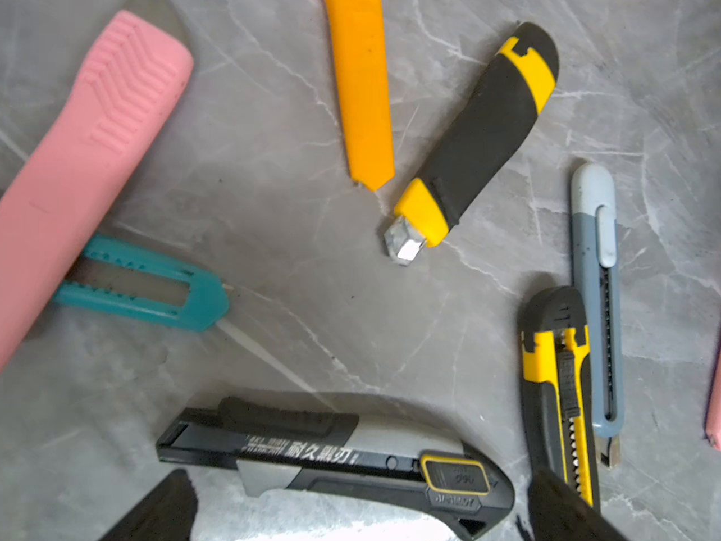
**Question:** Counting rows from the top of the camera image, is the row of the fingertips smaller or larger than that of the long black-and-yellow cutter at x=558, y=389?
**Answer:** larger

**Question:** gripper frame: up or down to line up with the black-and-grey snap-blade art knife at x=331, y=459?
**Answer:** down

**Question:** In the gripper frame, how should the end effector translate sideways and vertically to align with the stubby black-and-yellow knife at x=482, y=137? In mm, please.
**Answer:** right by 65 mm and up by 60 mm

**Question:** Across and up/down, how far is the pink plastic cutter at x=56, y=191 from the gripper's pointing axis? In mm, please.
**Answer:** left by 108 mm and up by 53 mm

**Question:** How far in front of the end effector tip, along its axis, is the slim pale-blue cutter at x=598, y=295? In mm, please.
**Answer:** 126 mm

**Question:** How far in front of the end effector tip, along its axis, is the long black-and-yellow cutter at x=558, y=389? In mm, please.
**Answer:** 88 mm

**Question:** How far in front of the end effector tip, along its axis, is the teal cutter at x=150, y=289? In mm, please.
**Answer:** 73 mm

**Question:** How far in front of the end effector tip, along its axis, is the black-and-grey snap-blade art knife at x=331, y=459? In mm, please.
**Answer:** 51 mm

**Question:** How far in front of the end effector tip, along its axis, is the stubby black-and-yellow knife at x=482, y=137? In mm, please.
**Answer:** 147 mm

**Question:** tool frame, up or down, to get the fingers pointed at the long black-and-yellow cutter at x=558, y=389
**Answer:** down

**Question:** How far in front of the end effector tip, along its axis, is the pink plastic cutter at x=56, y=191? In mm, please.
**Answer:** 71 mm

